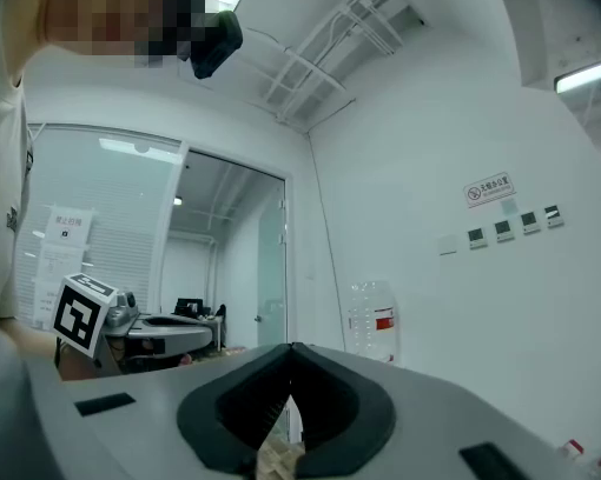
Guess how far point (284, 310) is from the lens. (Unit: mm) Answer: 1321
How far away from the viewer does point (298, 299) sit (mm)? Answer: 1379
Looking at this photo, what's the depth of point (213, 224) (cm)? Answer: 461.7
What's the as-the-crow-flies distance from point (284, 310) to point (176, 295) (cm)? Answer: 382.6
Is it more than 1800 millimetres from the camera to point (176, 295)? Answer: Yes.
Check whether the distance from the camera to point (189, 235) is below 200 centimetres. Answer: No.
